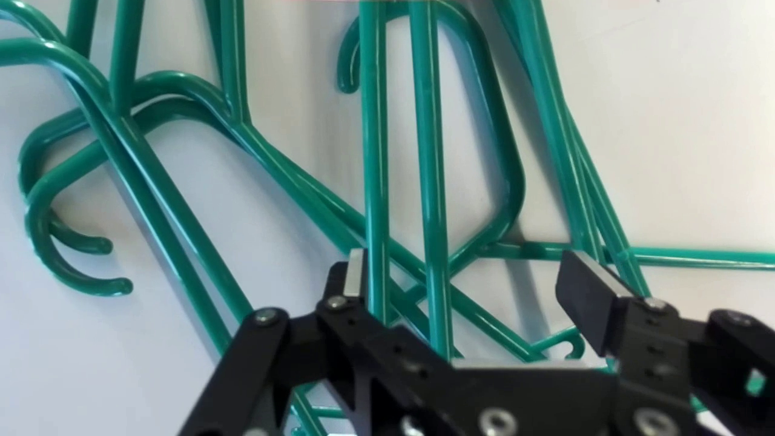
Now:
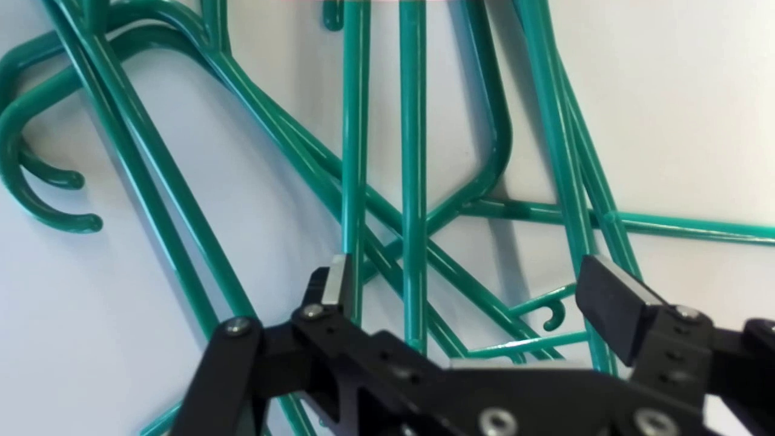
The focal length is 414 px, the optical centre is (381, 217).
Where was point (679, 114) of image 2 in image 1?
[683, 153]
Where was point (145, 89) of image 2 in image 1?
[168, 155]
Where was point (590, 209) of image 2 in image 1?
[603, 246]
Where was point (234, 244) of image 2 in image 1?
[260, 297]
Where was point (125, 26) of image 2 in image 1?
[148, 100]
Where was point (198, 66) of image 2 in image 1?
[219, 134]
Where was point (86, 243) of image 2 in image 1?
[116, 305]
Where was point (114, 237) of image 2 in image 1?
[143, 297]
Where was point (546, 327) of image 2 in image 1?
[566, 359]
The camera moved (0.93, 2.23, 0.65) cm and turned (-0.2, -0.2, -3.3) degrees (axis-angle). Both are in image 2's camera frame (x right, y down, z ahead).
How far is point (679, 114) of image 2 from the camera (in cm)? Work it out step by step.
Same point in image 1: (683, 153)
Lens distortion: small
Without the rotation = (683, 153) rotated by (0.2, 0.2, 3.3) degrees = (689, 169)
Shift in y = 169 - 114 = 55 px
Pixels from centre = 169 - 217 = -48 px
Depth = (focal length * move down - pixels from centre * move ahead) / shift = (414 * 2.23 - (-48) * 0.65) / 55 = (923.22 - (-31.2)) / 55 = 954.42 / 55 = 17.4 cm
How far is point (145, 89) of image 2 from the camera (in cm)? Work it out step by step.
Same point in image 1: (168, 155)
Lens distortion: small
Without the rotation = (168, 155) rotated by (0.2, 0.2, 3.3) degrees = (174, 142)
Shift in y = 142 - 89 = 53 px
Pixels from centre = 142 - 217 = -75 px
Depth = (focal length * move down - pixels from centre * move ahead) / shift = (414 * 2.23 - (-75) * 0.65) / 53 = (923.22 - (-48.75)) / 53 = 971.97 / 53 = 18.3 cm
